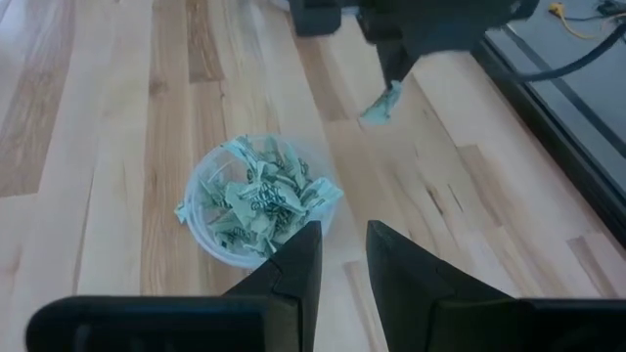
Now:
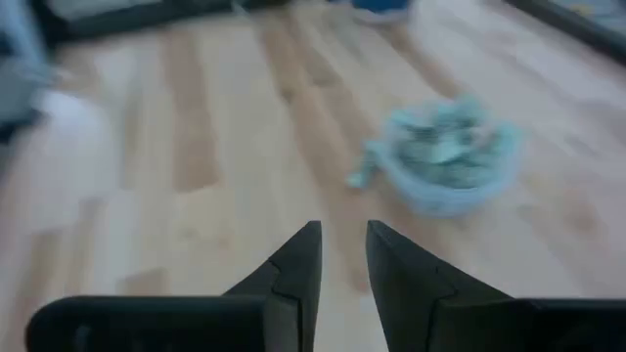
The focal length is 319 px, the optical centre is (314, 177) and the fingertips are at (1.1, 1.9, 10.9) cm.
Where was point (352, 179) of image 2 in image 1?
[181, 210]
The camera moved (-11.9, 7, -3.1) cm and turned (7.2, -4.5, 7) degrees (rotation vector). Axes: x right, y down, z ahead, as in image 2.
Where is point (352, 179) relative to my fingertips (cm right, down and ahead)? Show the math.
Match in image 1: (181, 210)
Lens distortion: small
Without the rotation = (181, 210) rotated by (-7.2, 4.5, -7) degrees = (214, 264)
Shift in x = 214 − 352 = -138 px
Pixels from centre = 214 − 314 = -100 px
Depth = (focal length × move right − pixels from centre × move ahead) ÷ shift = (319 × (-11.9) − (-100) × (-3.1)) ÷ (-138) = (-3796.1 − 310) ÷ (-138) = -4106.1 ÷ (-138) = 29.8 cm
Right of the camera = (x − centre x) × depth ÷ focal length = (352 − 314) × 29.8 ÷ 319 = 3.5 cm
Down from the camera = (y − centre y) × depth ÷ focal length = (179 − 177) × 29.8 ÷ 319 = 0.2 cm
From the fingertips = (right, down, depth) − fingertips = (3.5, 0.2, 29.8) − (1.1, 1.9, 10.9) = (2.4, -1.7, 18.9) cm
Is that point where the fingertips would close? no
